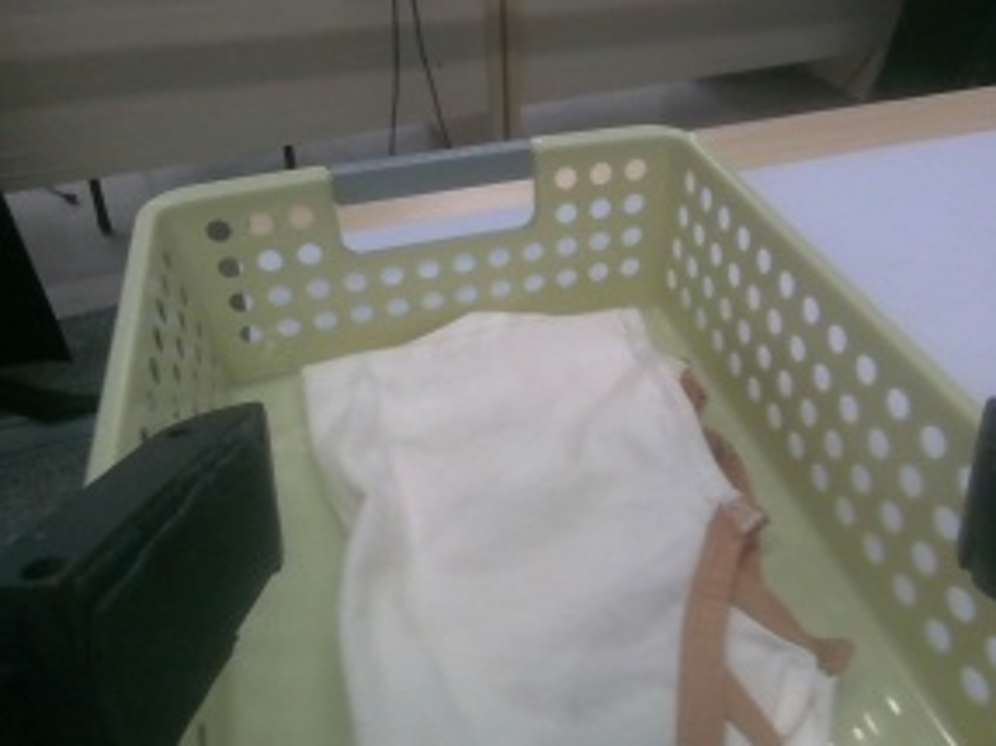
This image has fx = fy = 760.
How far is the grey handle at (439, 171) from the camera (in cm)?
29.1
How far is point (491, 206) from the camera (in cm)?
33.7
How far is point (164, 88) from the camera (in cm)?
122.8
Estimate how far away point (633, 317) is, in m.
0.314
